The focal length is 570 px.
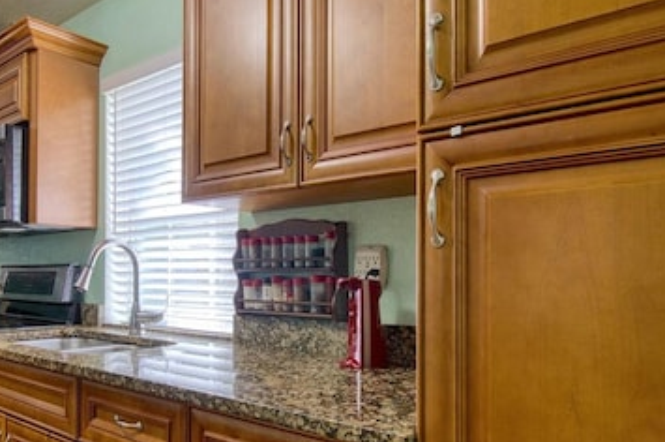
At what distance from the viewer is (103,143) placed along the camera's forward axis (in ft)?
8.57

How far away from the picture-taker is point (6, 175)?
92.2 inches

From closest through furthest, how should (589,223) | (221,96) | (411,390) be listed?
1. (589,223)
2. (411,390)
3. (221,96)

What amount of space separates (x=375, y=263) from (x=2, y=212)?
174cm

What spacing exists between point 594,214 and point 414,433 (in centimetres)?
40

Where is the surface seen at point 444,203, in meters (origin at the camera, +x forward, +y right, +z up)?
(0.93, 0.16, 0.02)

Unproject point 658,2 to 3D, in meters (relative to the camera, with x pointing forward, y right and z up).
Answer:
(0.82, 0.39, 0.26)

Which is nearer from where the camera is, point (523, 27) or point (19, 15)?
point (523, 27)

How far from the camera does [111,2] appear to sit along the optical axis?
2.68m

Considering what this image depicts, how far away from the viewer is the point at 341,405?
41.4 inches

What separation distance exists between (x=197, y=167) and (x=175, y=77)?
0.81 meters

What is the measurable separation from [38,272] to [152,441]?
178 cm

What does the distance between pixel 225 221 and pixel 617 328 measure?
59.3 inches

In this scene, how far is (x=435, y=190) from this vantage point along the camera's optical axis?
0.93 m

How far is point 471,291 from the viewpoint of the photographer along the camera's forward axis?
0.89 m

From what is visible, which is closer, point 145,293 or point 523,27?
point 523,27

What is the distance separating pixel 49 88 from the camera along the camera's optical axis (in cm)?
243

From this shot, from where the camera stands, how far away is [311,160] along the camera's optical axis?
1446 millimetres

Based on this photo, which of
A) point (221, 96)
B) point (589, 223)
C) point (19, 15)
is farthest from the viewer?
point (19, 15)

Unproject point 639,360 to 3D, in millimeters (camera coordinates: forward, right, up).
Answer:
(773, 372, -178)

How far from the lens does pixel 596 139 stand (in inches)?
32.6

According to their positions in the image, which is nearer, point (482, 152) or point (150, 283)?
point (482, 152)

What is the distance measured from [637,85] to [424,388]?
49cm
